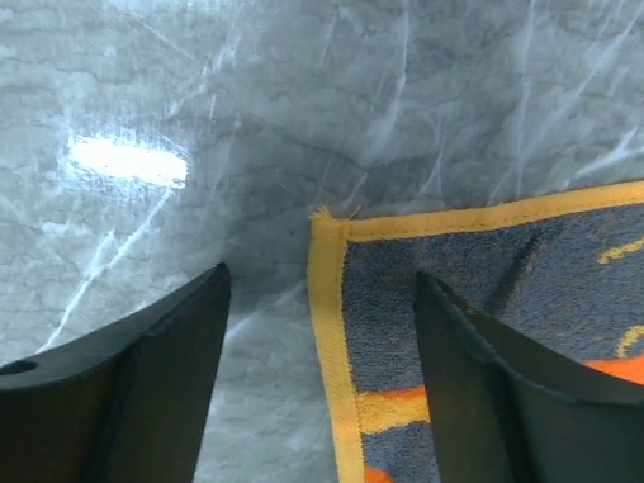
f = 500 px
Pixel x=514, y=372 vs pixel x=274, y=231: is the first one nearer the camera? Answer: Yep.
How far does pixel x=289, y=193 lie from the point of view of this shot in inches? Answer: 6
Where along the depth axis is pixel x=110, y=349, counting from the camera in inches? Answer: 3
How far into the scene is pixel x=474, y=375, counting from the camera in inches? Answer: 3
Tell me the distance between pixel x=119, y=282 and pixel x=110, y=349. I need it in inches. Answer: 3
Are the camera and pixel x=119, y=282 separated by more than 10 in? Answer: Nope.
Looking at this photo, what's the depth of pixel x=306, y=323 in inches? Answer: 6
